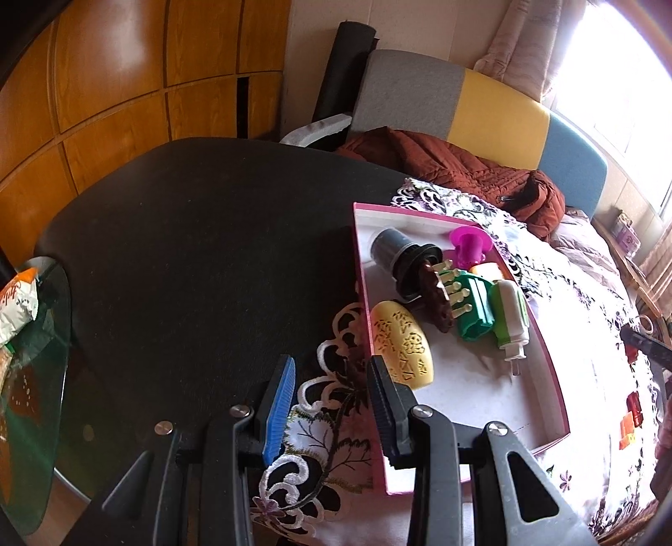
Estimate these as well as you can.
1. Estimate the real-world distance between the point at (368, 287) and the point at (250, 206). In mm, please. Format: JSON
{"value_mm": 203}
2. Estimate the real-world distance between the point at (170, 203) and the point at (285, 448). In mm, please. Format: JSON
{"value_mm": 369}
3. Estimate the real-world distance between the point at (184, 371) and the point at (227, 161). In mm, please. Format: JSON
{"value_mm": 416}
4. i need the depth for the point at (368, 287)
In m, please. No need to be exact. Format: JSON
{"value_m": 0.25}
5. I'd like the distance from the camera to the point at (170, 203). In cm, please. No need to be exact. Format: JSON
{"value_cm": 33}
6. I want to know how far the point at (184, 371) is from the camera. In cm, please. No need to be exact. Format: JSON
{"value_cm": 18}
